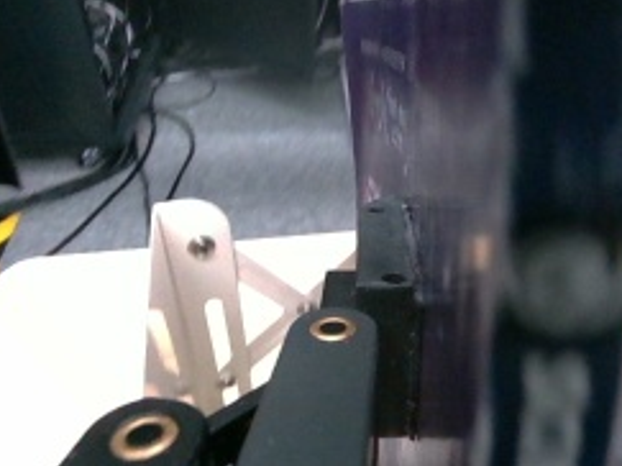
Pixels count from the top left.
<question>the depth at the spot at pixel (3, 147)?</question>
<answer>1.12 metres</answer>
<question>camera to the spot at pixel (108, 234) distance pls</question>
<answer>1.29 metres</answer>
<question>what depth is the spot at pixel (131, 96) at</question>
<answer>1.53 metres</answer>
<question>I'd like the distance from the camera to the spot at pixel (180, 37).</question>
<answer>1.79 metres</answer>
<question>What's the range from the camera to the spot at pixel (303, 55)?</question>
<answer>1.56 metres</answer>
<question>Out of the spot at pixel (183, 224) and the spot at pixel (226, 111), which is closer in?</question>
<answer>The spot at pixel (183, 224)</answer>
